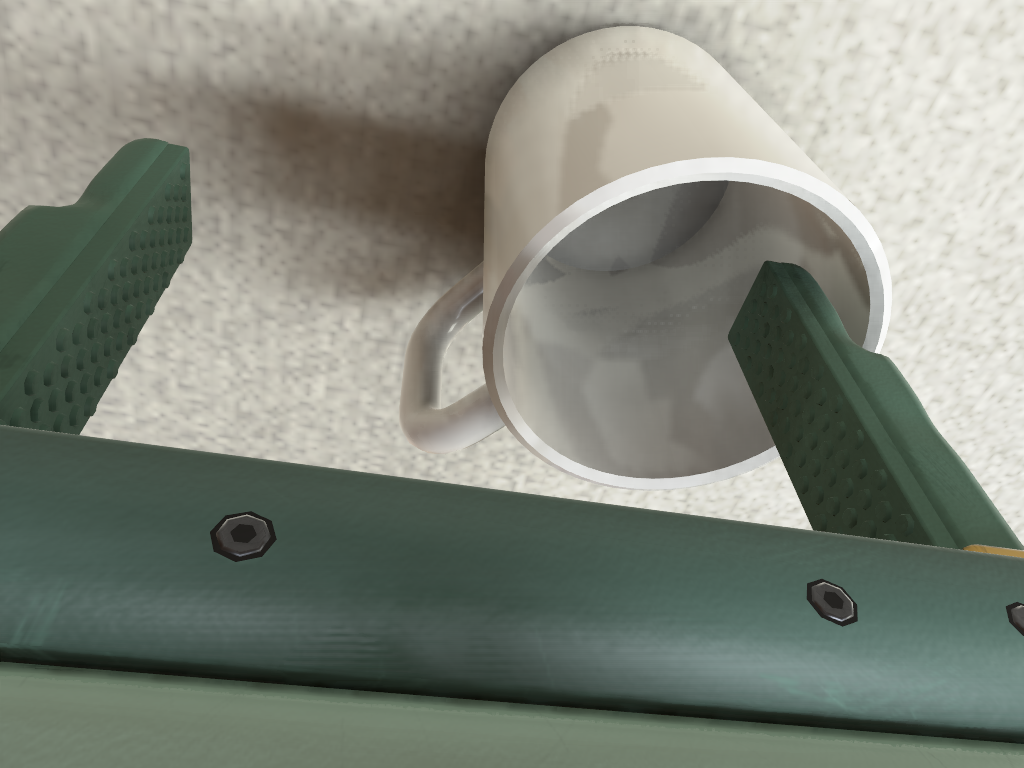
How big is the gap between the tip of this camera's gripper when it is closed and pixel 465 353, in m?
0.118

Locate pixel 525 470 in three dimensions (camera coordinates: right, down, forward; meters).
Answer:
(0.005, 0.035, 0.305)

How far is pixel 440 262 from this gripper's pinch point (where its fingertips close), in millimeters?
96

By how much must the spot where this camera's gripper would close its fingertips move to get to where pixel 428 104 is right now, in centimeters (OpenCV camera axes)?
(-1.8, -5.2, 6.2)

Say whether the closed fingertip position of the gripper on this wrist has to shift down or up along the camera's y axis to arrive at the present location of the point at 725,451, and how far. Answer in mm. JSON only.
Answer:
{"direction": "down", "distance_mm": 42}

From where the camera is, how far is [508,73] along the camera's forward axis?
0.208 meters

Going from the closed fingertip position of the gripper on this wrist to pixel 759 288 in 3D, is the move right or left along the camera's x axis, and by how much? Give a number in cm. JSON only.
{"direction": "right", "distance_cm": 5.5}

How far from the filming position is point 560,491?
12.34 inches

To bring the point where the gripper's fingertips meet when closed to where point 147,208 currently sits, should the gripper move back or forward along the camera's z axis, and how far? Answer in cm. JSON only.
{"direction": "back", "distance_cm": 3.3}

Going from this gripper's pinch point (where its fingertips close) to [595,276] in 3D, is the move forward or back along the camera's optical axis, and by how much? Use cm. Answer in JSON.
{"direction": "forward", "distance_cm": 8.8}

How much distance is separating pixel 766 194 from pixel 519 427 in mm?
94

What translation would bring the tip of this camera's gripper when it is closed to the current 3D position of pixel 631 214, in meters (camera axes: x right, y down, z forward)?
(0.041, -0.025, 0.079)

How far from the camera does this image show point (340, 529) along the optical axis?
61 mm

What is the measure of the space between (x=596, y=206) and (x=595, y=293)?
0.337ft

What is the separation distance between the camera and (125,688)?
48 mm

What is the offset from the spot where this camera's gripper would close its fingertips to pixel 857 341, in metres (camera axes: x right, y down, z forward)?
(0.075, 0.018, 0.003)

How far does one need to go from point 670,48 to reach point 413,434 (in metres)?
0.111

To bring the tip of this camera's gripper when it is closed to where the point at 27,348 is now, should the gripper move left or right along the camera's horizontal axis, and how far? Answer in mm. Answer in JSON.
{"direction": "left", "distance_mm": 50}

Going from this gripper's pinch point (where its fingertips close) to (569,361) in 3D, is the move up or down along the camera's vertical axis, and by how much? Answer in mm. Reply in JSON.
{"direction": "down", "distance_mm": 20}

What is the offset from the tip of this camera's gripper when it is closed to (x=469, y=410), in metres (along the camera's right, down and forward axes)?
(-0.005, 0.032, 0.025)
